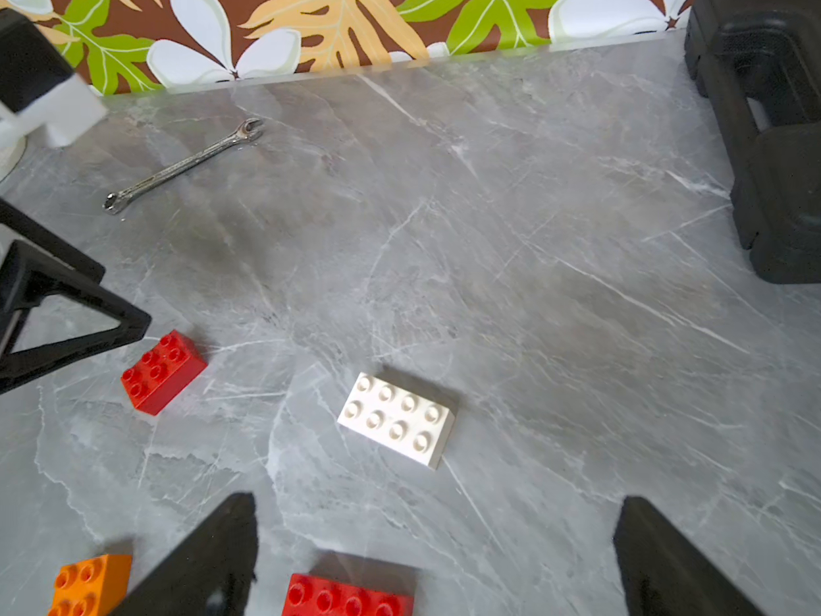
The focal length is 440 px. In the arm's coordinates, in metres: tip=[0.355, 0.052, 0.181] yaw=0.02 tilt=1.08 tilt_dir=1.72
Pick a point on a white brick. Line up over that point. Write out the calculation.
White brick: pixel (396, 428)
Spot straight below the gripper: (513, 565)
Error right in the image ~ -0.061 m
Error up in the image ~ 0.062 m
Image right, in the arm's axes = (cos(yaw), sin(yaw)) = (cos(0.02), sin(0.02)) = (1.000, 0.020)
Image up, in the arm's axes = (-sin(yaw), cos(yaw)) = (-0.020, 1.000)
Move = error right * image right + error up * image up = -0.061 * (1.000, 0.020) + 0.062 * (-0.020, 1.000) = (-0.062, 0.061) m
Goal = tip + move = (0.355, 0.052) + (-0.062, 0.061) = (0.293, 0.113) m
Length of the move = sqrt((-0.062)**2 + 0.061**2) = 0.087 m
Lined up before the move (within 0.02 m)? 0.087 >= 0.02, so no
